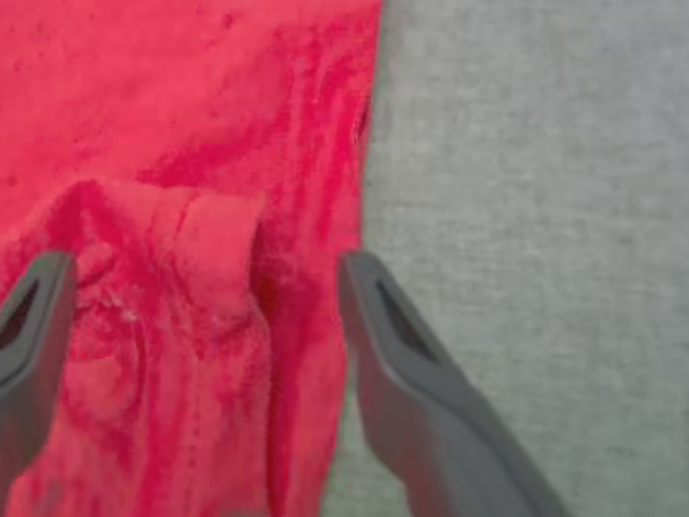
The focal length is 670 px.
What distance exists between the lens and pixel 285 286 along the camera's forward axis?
0.126 metres

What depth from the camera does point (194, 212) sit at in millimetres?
113

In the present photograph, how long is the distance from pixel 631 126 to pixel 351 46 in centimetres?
6.1

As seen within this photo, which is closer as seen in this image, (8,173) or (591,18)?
(8,173)

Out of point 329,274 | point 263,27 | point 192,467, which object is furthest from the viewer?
point 263,27

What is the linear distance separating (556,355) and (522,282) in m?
0.014

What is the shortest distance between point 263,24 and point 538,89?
0.062 m

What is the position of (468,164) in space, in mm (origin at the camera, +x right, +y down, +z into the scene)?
(25, -20, 145)

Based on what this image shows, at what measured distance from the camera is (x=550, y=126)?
0.151 m

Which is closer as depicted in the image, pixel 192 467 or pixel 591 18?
pixel 192 467

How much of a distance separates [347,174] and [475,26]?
54 mm

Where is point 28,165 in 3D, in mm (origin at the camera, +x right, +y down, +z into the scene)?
(-69, -21, 134)

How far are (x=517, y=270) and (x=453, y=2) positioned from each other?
71 millimetres

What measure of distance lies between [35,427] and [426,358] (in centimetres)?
5.0

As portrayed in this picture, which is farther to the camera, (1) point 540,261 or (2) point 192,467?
(1) point 540,261

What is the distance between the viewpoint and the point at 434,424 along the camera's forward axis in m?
0.080

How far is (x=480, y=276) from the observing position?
0.442ft

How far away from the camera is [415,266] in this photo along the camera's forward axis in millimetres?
134

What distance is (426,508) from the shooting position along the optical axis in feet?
0.259

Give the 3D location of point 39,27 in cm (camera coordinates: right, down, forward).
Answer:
(-7.5, -5.8, 15.2)

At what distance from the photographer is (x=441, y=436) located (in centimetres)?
7.9

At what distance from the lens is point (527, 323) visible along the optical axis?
0.432 feet

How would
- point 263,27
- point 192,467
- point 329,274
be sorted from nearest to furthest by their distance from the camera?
1. point 192,467
2. point 329,274
3. point 263,27
